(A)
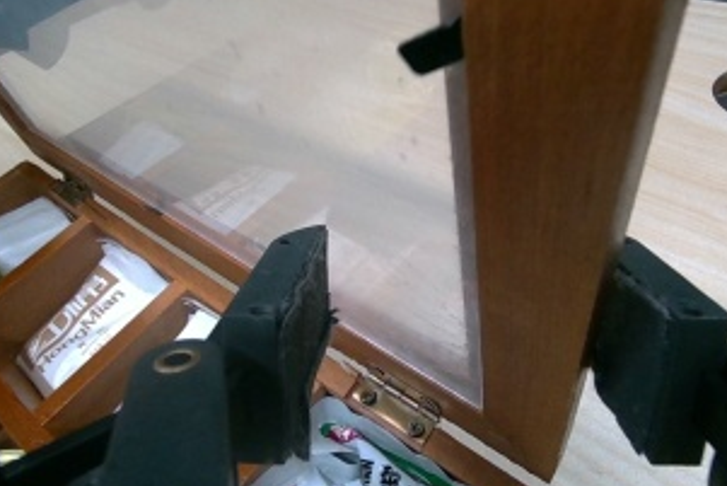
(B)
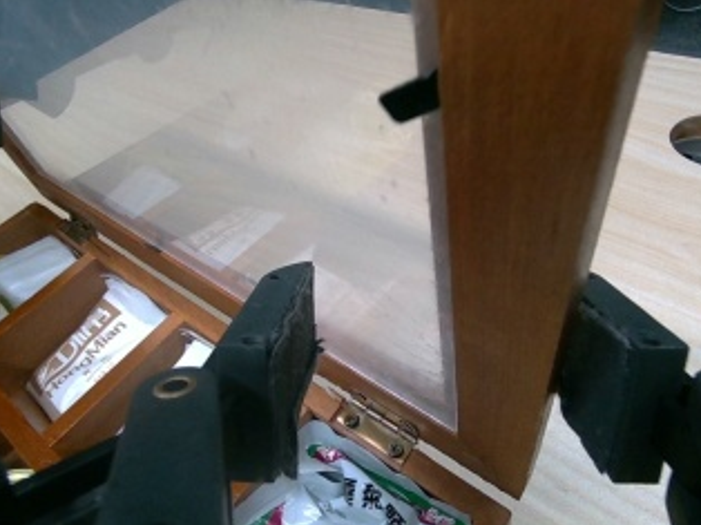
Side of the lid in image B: left.
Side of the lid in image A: left.
